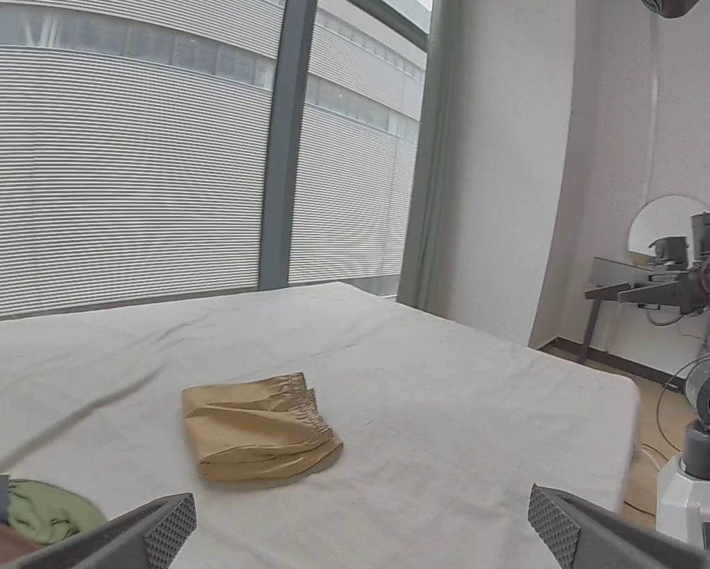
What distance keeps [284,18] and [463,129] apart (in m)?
1.23

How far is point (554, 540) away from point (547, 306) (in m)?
2.36

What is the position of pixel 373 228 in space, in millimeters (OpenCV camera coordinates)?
(112, -338, 2161)

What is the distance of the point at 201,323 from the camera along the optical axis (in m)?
1.09

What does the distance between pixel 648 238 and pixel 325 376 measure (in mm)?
2460

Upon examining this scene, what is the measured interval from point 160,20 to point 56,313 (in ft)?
3.84

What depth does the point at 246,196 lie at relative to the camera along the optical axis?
1596mm

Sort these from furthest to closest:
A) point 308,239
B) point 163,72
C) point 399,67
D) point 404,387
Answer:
point 399,67 > point 308,239 > point 163,72 > point 404,387

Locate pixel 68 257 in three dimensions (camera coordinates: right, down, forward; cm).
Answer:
(-100.7, -11.6, 105.6)

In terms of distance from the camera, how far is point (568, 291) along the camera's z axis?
2408 mm

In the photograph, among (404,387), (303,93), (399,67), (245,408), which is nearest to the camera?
(245,408)

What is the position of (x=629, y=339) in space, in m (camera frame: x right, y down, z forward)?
(1.983, 0.359, 2.170)

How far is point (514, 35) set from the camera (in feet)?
6.09

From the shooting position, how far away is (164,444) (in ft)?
1.68

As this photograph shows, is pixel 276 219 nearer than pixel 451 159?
Yes

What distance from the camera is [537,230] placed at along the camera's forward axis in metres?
1.96

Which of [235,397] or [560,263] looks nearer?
[235,397]

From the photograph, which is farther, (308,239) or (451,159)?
(451,159)

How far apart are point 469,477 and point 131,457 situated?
0.55 m

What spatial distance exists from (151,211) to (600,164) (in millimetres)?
2760

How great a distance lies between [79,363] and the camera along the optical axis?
70.4 cm

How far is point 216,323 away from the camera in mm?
1108

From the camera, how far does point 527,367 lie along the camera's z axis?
40.77 inches
